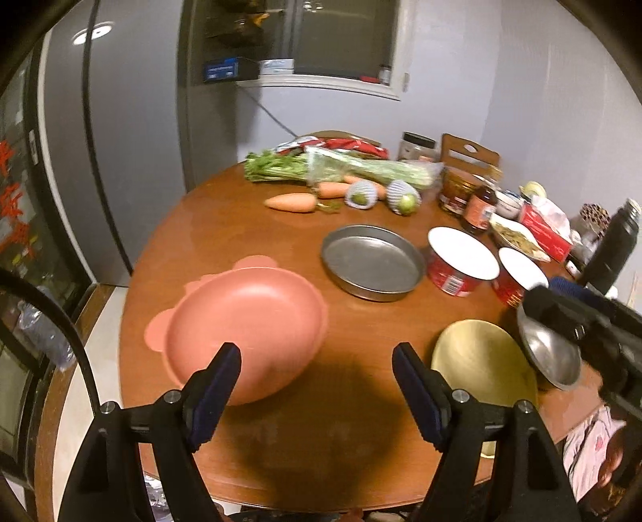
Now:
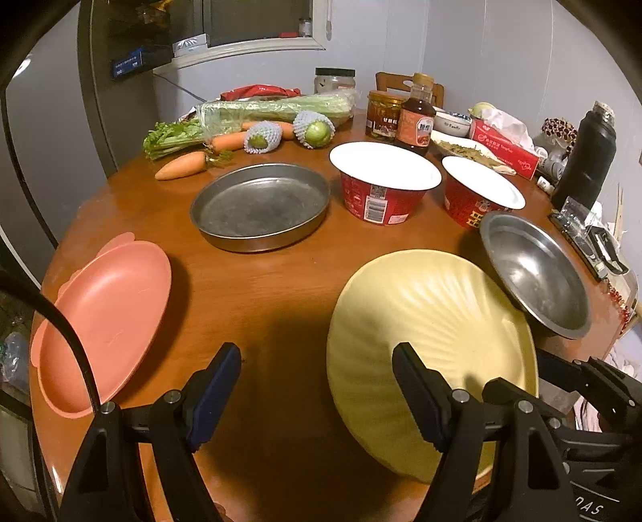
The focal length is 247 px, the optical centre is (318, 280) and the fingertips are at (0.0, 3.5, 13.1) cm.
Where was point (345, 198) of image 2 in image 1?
[431, 270]
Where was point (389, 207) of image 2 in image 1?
[462, 286]
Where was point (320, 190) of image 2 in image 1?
[412, 260]
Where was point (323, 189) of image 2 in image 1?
[415, 260]
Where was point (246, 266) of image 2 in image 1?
[361, 309]
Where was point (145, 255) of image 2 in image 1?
[291, 281]
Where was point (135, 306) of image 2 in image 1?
[279, 320]
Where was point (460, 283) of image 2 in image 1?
[500, 346]
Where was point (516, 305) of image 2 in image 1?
[531, 364]
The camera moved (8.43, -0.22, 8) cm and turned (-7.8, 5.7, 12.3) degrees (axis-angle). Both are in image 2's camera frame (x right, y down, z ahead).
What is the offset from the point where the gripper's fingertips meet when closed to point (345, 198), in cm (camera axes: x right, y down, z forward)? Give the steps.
Same point in image 1: (431, 270)
Lens distortion: too large to triangulate
Depth ≈ 23.2 cm
Right of the camera ≈ 2.6 cm
Down from the camera ≈ -8.1 cm
Offset = (right, down, depth) - fingertips = (2.6, -8.1, 23.2) - (0.0, 3.5, 13.1) = (2.6, -11.6, 10.1) cm
Between the fingers? no
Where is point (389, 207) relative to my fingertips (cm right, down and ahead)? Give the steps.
Same point in image 1: (462, 286)
Lens distortion: too large to triangulate
Depth ≈ 20.6 cm
Right of the camera ≈ 6.3 cm
Down from the camera ≈ -6.5 cm
Offset = (right, down, depth) - fingertips = (6.3, -6.5, 20.6) - (0.0, 3.5, 13.1) = (6.3, -10.0, 7.5) cm
Between the fingers? no
